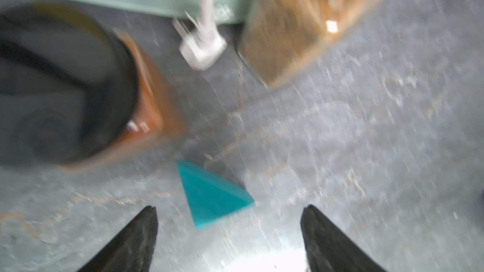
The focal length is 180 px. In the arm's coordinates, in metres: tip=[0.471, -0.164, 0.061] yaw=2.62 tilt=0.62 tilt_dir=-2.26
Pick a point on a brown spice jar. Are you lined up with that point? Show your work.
Brown spice jar: pixel (305, 10)
Spot straight below the gripper: (220, 186)
Error right in the image ≈ 0.030 m
Error up in the image ≈ 0.086 m
Image right, in the arm's axes = (cos(yaw), sin(yaw)) = (cos(2.62), sin(2.62)) = (-0.867, 0.498)
Image up, in the arm's axes = (-sin(yaw), cos(yaw)) = (-0.498, -0.867)
Move = error right × image right + error up × image up = 0.030 × (-0.867, 0.498) + 0.086 × (-0.498, -0.867) = (-0.069, -0.060) m
Target = tip + move = (0.471, -0.164) + (-0.069, -0.060) = (0.402, -0.224) m
Length of the move = √((-0.069)² + (-0.060)²) = 0.091 m
Lined up (within 0.02 m)? 0.091 ≥ 0.02, so no
